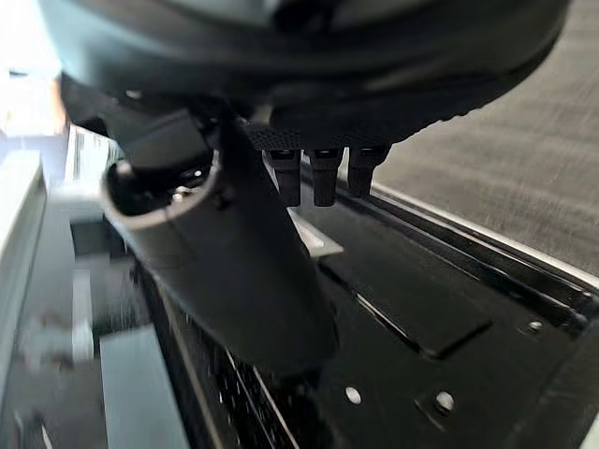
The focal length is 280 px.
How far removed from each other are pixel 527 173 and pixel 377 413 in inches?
22.67

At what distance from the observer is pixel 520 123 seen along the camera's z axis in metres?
0.539

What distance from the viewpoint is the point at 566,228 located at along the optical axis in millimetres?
497

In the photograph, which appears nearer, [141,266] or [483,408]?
[483,408]

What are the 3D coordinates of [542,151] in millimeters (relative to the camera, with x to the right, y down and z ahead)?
(436, -142, 514)

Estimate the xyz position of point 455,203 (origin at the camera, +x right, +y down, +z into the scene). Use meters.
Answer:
(0.349, -0.058, 0.654)

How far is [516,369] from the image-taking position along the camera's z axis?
0.627 ft

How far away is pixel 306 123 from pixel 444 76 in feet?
0.091

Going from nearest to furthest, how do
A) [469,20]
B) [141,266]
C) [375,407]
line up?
[469,20] < [375,407] < [141,266]

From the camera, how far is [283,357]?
70mm

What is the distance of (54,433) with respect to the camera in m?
0.174

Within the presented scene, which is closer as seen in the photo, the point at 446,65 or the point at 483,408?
the point at 446,65

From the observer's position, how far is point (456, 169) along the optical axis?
64.6cm

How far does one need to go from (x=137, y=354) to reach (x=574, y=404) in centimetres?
29.7

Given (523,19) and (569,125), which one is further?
(569,125)

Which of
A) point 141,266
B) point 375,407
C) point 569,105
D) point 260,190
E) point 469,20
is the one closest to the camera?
point 469,20

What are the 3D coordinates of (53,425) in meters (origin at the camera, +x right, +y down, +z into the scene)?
(-0.163, 0.128, 0.179)

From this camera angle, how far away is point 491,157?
0.586 meters

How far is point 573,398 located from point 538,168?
0.481 m

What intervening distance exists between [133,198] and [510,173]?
68.1 cm

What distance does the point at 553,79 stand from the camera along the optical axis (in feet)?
1.608

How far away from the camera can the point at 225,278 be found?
56 millimetres

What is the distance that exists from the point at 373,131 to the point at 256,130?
29 millimetres
